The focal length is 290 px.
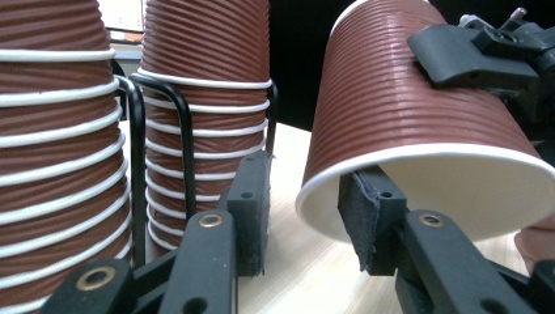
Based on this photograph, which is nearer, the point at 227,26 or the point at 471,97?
the point at 471,97

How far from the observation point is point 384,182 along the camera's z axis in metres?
0.079

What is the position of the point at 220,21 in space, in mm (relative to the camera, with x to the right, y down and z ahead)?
(-32, -75, 156)

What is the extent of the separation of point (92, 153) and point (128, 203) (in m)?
0.041

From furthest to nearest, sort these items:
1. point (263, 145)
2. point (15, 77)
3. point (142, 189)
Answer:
point (263, 145) → point (142, 189) → point (15, 77)

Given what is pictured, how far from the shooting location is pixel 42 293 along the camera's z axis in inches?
4.71

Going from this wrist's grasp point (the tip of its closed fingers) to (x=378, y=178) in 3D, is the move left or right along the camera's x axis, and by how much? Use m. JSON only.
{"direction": "right", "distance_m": 0.019}

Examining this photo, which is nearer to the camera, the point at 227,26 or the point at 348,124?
the point at 348,124

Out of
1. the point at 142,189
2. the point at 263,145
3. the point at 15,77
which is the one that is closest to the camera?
the point at 15,77

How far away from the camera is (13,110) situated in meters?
0.097

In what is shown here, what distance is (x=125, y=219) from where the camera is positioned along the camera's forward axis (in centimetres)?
14.9

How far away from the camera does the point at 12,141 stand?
0.317 ft

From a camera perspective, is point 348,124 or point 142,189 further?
point 142,189

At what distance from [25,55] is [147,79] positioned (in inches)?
2.56

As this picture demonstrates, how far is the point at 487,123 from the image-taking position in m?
0.098

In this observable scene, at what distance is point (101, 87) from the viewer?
0.400 feet

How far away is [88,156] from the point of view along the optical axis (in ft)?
0.392

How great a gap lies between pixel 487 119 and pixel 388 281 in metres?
0.152

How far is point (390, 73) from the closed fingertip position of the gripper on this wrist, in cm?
5.5

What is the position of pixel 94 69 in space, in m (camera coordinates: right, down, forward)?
(-0.077, -0.037, 0.119)

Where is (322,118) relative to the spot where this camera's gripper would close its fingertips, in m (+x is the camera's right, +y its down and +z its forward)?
(0.012, -0.026, 0.021)

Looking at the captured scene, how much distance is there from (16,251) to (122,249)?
47 mm

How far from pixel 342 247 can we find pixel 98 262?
0.688 feet

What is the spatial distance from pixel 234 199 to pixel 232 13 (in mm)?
122

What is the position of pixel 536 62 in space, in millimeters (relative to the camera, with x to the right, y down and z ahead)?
(105, -39, 115)

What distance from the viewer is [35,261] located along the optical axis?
0.374ft

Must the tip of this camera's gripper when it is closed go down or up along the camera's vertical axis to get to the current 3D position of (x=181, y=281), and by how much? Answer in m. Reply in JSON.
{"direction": "down", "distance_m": 0.017}
